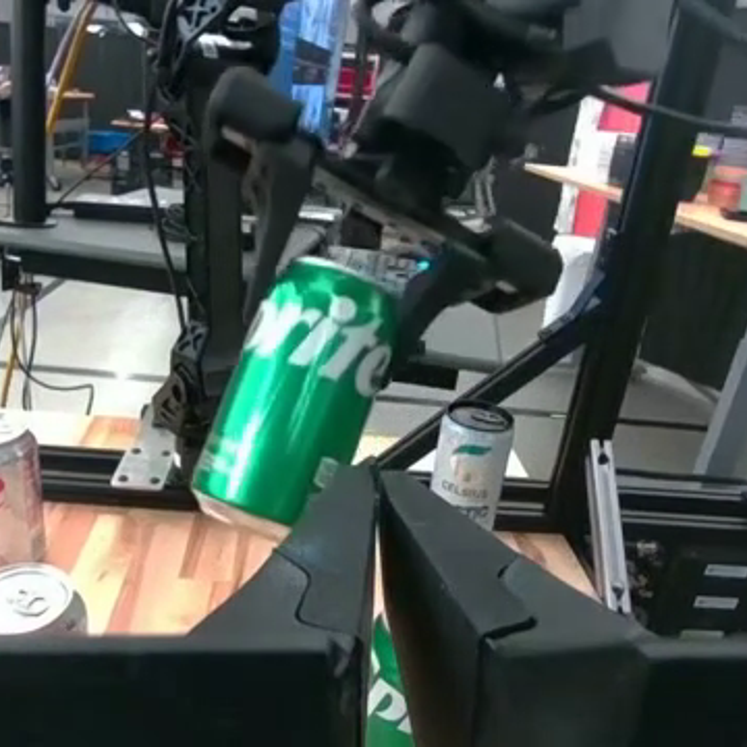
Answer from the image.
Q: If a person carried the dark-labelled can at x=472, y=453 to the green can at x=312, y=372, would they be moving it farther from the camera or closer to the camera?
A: closer
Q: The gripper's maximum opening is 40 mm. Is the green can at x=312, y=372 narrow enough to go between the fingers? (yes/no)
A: no
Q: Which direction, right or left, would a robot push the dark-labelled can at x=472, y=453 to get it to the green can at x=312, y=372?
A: left
